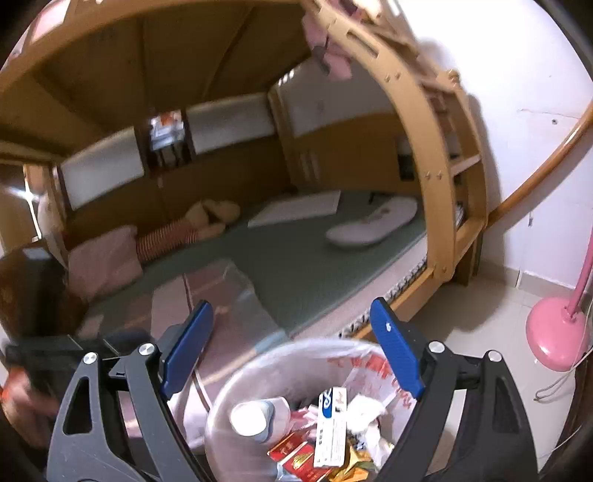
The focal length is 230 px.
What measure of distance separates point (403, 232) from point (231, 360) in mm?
656

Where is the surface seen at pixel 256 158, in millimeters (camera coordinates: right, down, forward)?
(-300, -659, 1743)

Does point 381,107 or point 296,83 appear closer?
point 381,107

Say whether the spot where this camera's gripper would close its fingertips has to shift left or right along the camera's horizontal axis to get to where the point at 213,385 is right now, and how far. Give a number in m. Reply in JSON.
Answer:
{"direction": "left", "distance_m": 0.154}

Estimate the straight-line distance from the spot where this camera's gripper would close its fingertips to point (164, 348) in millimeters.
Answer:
77

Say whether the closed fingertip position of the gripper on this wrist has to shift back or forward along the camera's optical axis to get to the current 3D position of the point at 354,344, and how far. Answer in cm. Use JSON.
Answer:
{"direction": "forward", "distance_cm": 16.8}

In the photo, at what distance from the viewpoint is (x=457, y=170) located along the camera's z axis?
44.7cm

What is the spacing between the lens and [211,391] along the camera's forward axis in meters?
0.340

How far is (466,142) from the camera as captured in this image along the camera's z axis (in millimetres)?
592

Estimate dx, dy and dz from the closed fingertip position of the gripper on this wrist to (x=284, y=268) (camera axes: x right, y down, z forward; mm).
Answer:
(-32, 52, 587)

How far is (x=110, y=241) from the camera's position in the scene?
40.23 inches

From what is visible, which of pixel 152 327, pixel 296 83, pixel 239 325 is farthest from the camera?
pixel 296 83

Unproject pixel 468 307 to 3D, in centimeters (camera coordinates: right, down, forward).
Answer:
(74.6, 28.3, 73.2)

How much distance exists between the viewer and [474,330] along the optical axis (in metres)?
0.617

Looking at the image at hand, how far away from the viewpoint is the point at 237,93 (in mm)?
1488

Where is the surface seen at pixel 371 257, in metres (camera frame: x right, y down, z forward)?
(0.227, 0.050, 0.644)

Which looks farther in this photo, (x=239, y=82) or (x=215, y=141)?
(x=215, y=141)

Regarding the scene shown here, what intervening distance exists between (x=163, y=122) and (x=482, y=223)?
2.184 meters

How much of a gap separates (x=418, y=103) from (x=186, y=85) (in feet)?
4.175

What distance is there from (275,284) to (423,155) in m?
0.518

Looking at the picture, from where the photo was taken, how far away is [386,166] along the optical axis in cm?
107.8

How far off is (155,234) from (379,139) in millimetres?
1375

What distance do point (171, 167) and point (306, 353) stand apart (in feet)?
5.717

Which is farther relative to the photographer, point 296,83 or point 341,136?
point 296,83

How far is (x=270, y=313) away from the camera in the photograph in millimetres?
528

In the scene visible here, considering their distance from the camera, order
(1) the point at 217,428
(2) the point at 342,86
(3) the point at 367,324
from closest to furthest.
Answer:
(1) the point at 217,428, (3) the point at 367,324, (2) the point at 342,86

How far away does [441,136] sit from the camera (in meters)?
0.392
